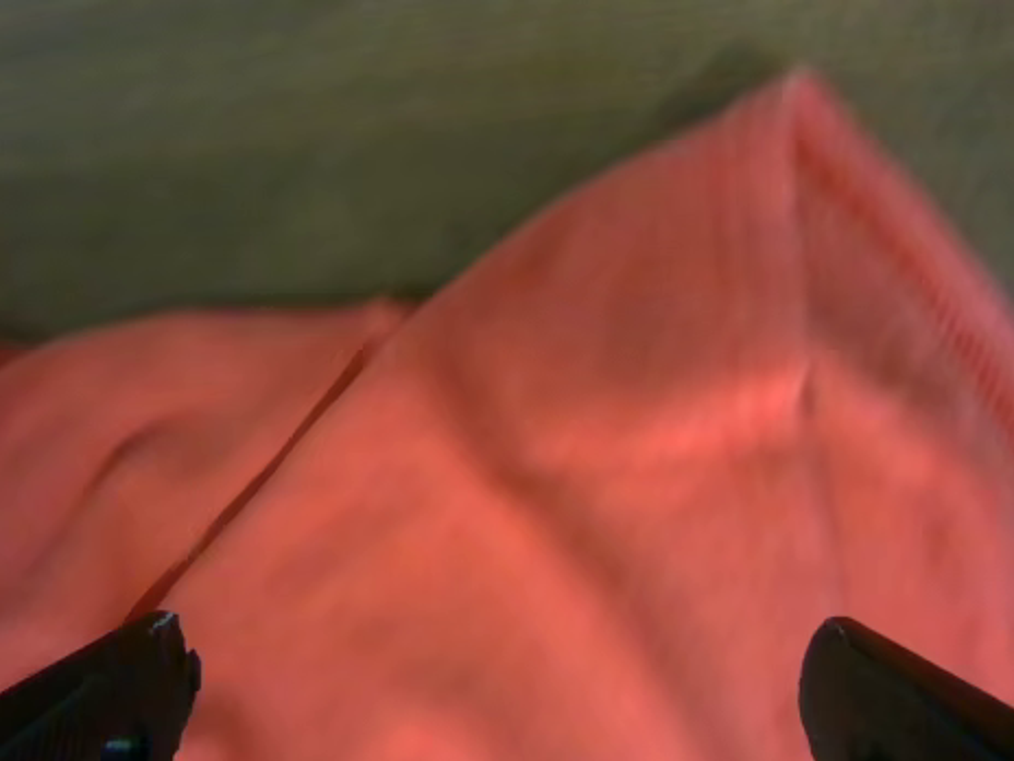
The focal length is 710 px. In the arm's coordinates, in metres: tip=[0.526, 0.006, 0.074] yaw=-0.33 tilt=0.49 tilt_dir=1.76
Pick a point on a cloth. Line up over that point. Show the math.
Cloth: pixel (505, 512)
Where the gripper would land: (579, 535)
Error right in the image ≈ -0.019 m
Error up in the image ≈ 0.005 m
Image right, in the arm's axes = (cos(yaw), sin(yaw)) = (cos(-0.33), sin(-0.33)) = (0.946, -0.324)
Image up, in the arm's axes = (-sin(yaw), cos(yaw)) = (0.324, 0.946)
Move = error right × image right + error up × image up = -0.019 × (0.946, -0.324) + 0.005 × (0.324, 0.946) = (-0.016, 0.011) m
New position = tip + move = (0.526, 0.006) + (-0.016, 0.011) = (0.510, 0.017) m
Length of the move = √((-0.016)² + 0.011²) = 0.019 m
Lined up to begin with (within 0.02 m)? 0.019 < 0.02, so yes
